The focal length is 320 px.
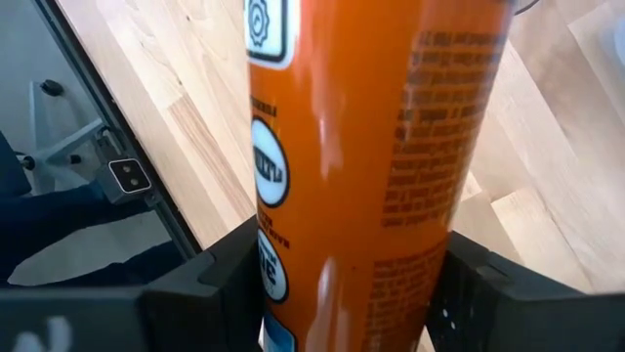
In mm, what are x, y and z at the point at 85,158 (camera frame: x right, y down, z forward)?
(-968, -74, 1337)

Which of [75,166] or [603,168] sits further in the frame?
[75,166]

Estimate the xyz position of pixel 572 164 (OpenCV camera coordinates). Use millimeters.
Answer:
(252, -11, 304)

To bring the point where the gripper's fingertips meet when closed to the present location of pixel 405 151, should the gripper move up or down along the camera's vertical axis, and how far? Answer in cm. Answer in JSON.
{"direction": "up", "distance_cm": 2.3}

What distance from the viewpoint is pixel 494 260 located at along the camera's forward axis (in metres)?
0.068

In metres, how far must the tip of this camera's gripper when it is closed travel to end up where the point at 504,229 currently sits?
0.285

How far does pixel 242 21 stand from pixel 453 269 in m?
0.368

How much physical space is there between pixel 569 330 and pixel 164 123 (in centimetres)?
42.9

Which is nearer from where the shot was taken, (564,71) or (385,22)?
(385,22)

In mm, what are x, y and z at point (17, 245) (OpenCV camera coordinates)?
(-724, 170, 769)

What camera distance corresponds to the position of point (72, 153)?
135.9 cm

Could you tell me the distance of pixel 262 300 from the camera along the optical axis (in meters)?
0.082

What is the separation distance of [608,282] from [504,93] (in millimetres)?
211

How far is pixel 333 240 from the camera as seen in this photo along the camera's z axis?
0.202ft

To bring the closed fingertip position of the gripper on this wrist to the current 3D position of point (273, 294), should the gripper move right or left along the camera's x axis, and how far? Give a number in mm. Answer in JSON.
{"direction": "left", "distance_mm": 20}

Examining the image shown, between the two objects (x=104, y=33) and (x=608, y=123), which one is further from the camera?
(x=104, y=33)

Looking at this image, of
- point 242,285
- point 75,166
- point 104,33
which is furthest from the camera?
point 75,166

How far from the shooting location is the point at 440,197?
63 mm

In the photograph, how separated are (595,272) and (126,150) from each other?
21.20 inches

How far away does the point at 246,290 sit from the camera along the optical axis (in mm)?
70

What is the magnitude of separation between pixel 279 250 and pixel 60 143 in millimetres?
1529

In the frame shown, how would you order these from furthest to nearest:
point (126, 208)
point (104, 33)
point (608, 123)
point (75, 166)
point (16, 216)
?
point (75, 166)
point (126, 208)
point (16, 216)
point (104, 33)
point (608, 123)

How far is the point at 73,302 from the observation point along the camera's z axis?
0.034 m

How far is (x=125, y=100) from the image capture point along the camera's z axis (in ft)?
1.337

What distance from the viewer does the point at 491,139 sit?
1.039ft

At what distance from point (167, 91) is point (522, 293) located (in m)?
0.421

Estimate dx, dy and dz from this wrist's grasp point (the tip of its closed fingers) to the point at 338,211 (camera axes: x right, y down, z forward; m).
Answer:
(-0.006, -0.012, -0.050)
